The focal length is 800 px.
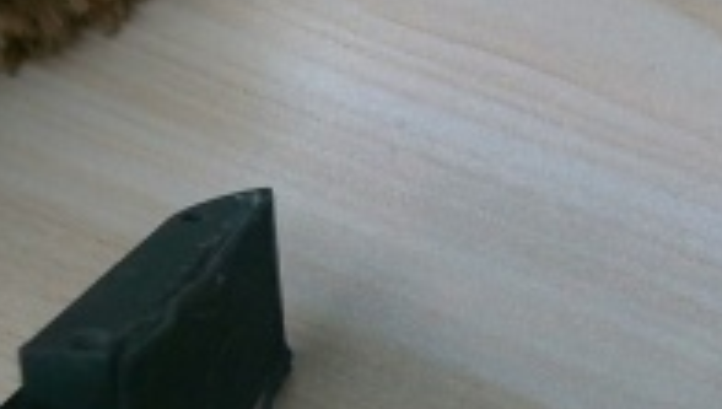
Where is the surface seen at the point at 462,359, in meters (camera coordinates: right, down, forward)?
(0.013, 0.020, 0.104)

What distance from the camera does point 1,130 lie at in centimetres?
13.6

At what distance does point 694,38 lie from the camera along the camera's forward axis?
11.9 cm

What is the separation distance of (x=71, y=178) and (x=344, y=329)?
49mm

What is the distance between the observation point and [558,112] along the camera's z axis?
0.388ft

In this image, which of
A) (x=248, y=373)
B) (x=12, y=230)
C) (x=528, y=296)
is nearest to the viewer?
(x=248, y=373)

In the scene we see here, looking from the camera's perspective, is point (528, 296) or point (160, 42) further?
point (160, 42)

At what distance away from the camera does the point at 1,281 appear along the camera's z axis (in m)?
0.12

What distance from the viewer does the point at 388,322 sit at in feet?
0.36

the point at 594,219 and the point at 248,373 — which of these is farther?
the point at 594,219

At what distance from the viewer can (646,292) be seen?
103mm

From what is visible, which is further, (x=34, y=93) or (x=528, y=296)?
(x=34, y=93)

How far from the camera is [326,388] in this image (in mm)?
106

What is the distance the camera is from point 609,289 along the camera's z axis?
0.10 m

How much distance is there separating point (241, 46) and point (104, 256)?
0.04 meters

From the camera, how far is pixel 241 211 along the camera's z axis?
0.270 ft

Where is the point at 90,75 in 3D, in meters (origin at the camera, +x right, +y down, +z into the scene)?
(-0.042, -0.021, 0.138)

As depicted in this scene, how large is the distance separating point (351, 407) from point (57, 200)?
5.6 centimetres

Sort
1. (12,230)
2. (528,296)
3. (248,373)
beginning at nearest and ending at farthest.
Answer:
(248,373) < (528,296) < (12,230)

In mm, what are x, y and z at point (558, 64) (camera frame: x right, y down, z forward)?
(31, -22, 122)

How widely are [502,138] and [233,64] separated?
46 mm

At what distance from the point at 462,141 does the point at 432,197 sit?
0.033 feet
